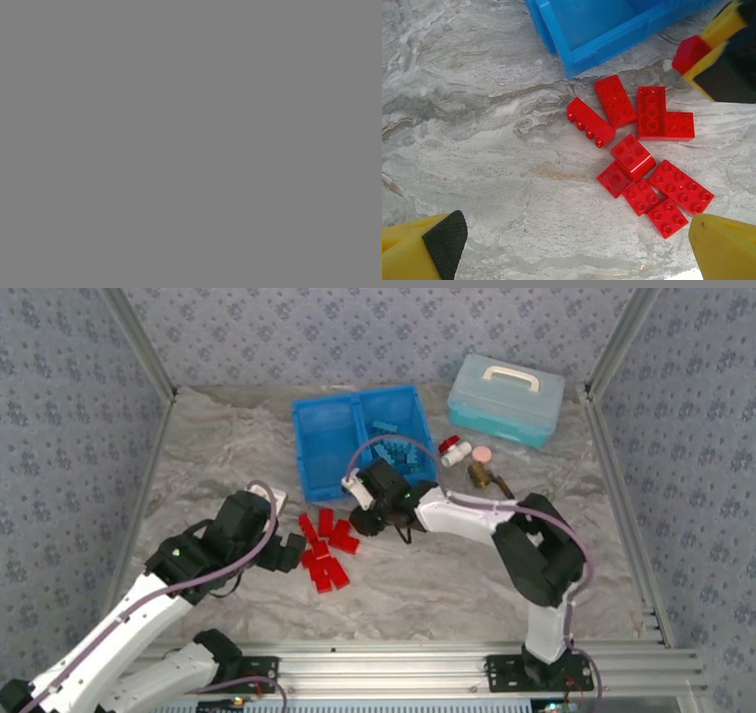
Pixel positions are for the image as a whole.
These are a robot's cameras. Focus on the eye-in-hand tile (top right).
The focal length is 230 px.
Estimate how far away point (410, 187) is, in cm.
30.2
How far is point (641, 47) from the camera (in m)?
0.316
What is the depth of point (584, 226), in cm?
26.7
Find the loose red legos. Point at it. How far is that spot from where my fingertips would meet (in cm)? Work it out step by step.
Where the fingertips would meet: at (575, 226), depth ~ 9.3 cm
Loose red legos: at (639, 158), depth ~ 26.1 cm
Ahead = object depth - fingertip depth = 26.1 - 9.3 = 16.8 cm
Right of the fingertips ~ 7.6 cm
Down from the fingertips ~ -1.5 cm
Total distance = sqrt(ahead**2 + right**2 + down**2) = sqrt(16.8**2 + 7.6**2 + (-1.5)**2) = 18.5 cm
